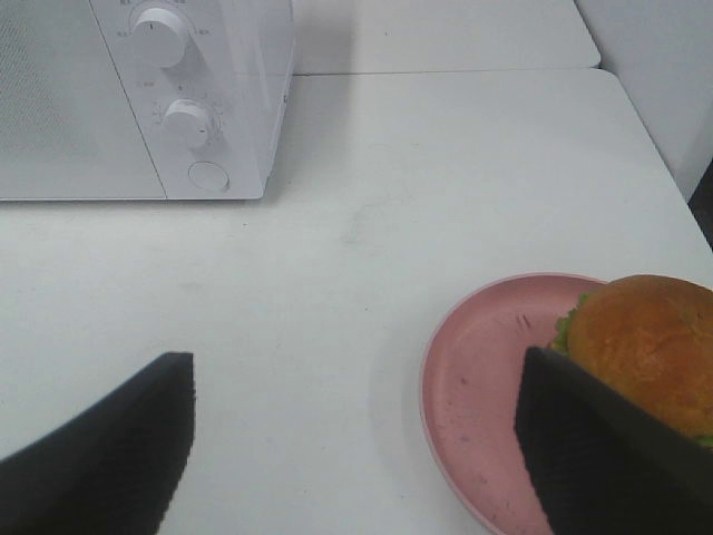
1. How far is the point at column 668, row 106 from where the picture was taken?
561 mm
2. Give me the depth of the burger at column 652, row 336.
311 mm
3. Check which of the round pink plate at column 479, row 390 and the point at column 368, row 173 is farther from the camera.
the point at column 368, row 173
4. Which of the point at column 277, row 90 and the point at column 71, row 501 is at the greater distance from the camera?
the point at column 277, row 90
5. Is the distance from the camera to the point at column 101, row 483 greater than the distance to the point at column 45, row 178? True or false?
false
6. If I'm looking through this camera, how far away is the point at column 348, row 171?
569 mm
